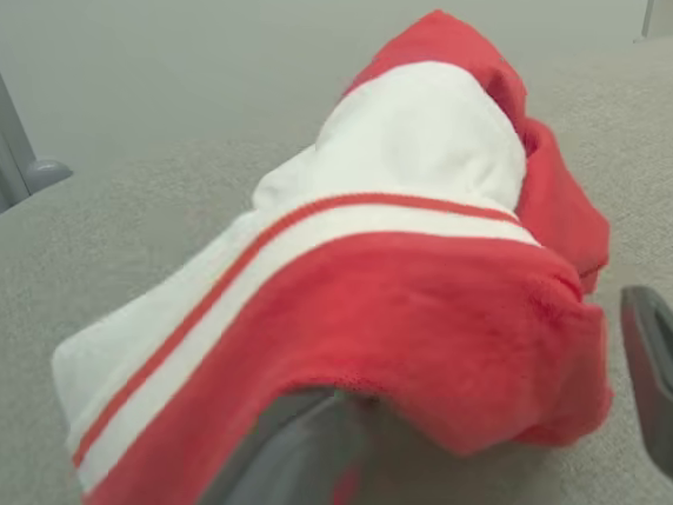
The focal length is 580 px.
Which one is closer up, the spot at pixel column 473, row 280 or the spot at pixel column 39, row 19?
the spot at pixel column 473, row 280
Compare the depth of the spot at pixel column 21, row 19 and the spot at pixel column 486, row 385; which is closer to the camera?
the spot at pixel column 486, row 385
Could you estimate how far the spot at pixel column 199, row 383 is from the camera?
0.11 metres
How far into the scene is the spot at pixel column 575, row 457, counting from the camera?
0.18 metres
Depth to the spot at pixel column 459, row 238, please.
0.10 metres
how far is it the spot at pixel column 459, row 238 to the spot at pixel column 486, row 385
0.03 metres
